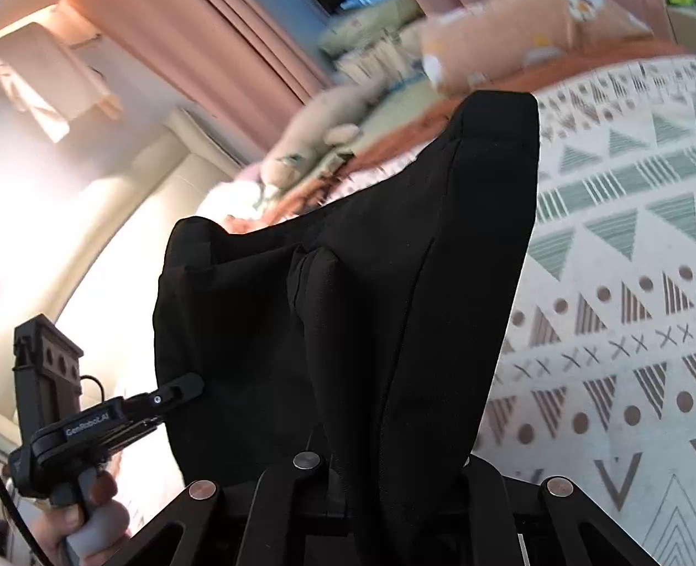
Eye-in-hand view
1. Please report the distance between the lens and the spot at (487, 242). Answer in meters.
0.074 meters
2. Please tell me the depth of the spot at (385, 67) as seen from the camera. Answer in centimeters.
125.7 centimeters
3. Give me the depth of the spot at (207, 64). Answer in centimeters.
130.8 centimeters
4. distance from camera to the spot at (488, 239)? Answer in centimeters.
7.4 centimeters
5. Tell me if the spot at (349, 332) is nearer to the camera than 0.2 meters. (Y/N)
Y
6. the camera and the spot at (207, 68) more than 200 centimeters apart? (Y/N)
N
